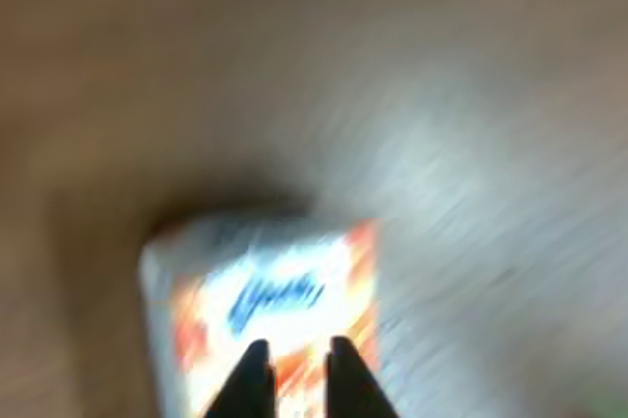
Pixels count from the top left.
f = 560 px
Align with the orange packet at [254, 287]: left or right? left
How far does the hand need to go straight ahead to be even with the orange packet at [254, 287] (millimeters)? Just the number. 27
